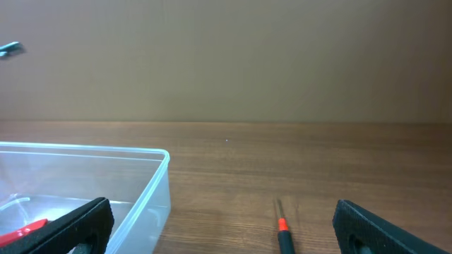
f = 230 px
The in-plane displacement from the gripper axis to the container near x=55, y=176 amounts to 269 mm left and 151 mm down.
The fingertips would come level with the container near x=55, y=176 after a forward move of 221 mm.
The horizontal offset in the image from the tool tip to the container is 269 mm left.
